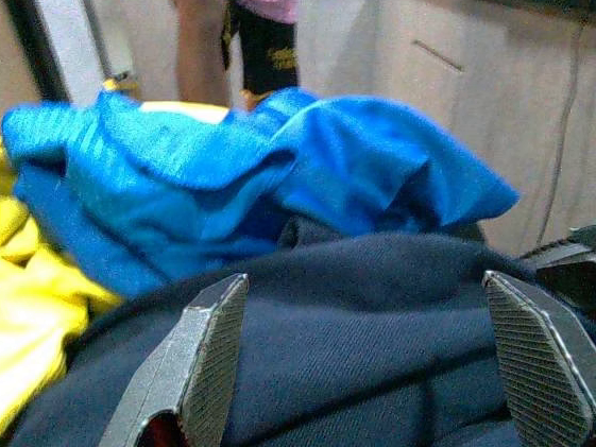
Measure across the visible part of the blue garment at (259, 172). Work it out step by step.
Physical size ≈ 25.1 cm
Opposite edges: (31, 208), (457, 141)
Size in pixels = √((457 - 31)² + (208 - 141)²) = 431 px
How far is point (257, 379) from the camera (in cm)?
13.6
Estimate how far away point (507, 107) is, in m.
0.976
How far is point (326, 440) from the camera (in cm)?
13.9
